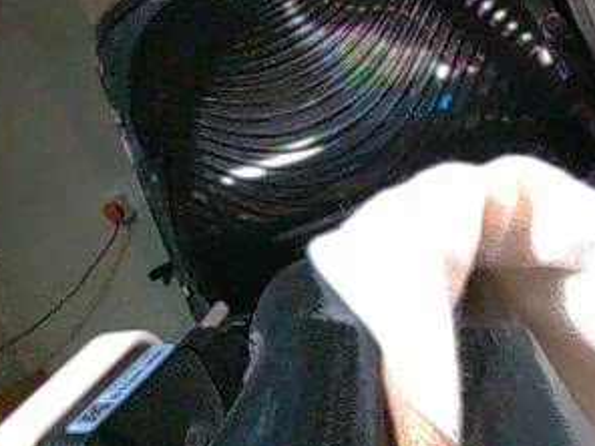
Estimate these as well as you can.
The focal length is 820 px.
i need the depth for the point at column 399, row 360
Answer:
I'd say 2.7 in.
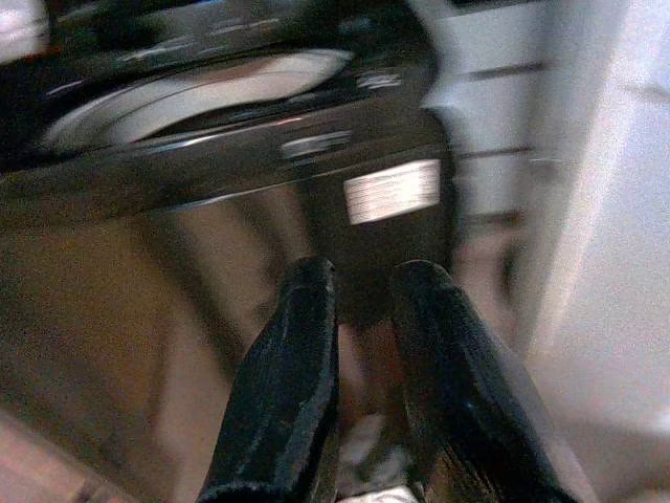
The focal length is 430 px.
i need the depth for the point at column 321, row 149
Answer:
I'd say 12.3 in.
